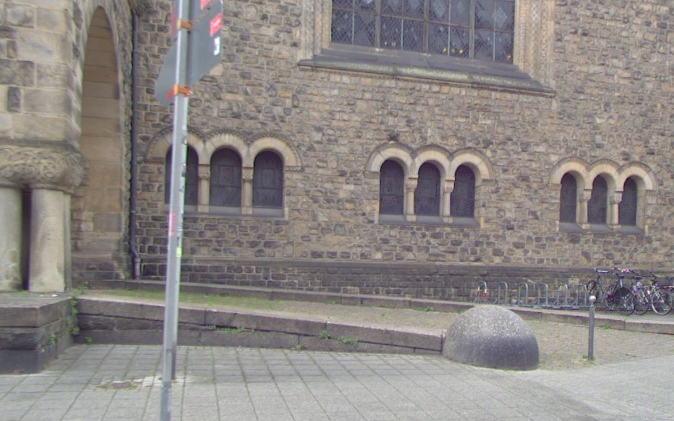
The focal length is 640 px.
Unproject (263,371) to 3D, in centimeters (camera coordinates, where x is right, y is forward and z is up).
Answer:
(-82, 708, -173)

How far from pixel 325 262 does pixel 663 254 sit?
33.3ft

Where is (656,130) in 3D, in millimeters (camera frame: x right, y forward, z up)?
(9380, 18419, 2252)

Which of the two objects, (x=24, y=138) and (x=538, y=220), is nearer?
(x=24, y=138)

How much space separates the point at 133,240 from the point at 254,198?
304 cm

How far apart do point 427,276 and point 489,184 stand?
3006 mm

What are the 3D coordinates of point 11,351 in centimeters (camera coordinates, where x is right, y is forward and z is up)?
(-325, 655, -137)

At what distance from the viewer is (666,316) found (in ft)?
50.2

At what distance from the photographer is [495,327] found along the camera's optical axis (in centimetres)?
798

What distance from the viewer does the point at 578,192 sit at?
18195mm

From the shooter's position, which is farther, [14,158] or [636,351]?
[636,351]

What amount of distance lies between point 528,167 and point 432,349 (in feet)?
33.9

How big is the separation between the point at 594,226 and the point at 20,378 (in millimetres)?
15704

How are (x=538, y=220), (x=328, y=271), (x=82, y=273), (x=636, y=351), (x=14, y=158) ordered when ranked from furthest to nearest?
(x=538, y=220) > (x=328, y=271) > (x=82, y=273) > (x=636, y=351) > (x=14, y=158)

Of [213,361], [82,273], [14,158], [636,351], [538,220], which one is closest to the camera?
[213,361]

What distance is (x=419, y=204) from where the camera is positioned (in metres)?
17.2

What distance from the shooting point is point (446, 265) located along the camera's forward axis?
16761 millimetres

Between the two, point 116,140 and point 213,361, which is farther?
point 116,140

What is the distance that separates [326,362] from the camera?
772 centimetres

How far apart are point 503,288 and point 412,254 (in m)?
2.72

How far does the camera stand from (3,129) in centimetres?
827

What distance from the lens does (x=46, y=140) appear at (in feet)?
27.4

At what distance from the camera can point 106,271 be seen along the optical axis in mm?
13419
